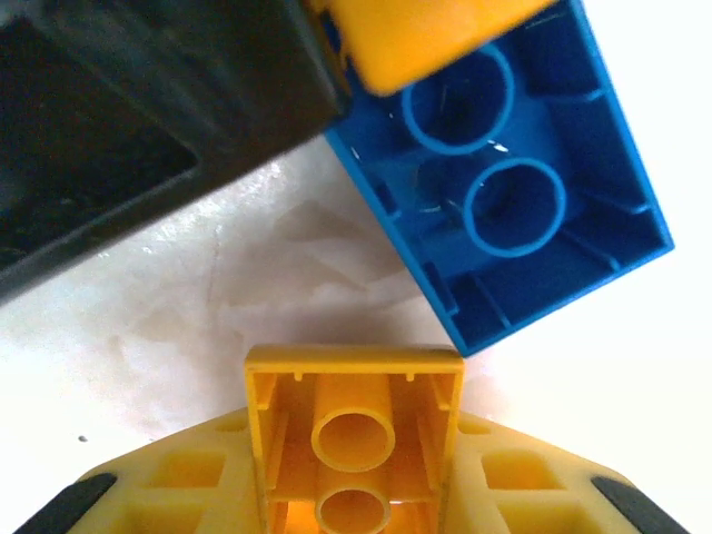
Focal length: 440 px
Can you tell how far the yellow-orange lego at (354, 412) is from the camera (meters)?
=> The camera is 0.066 meters from the yellow-orange lego at (354, 412).
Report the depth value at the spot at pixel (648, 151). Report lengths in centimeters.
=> I'd say 7.5 centimeters.
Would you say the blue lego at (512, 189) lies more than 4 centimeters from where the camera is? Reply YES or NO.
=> YES
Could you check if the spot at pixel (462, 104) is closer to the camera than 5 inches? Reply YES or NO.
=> YES
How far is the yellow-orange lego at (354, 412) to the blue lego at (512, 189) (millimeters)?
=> About 41 millimeters.
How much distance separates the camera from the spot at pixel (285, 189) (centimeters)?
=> Looks like 7.7 centimeters.
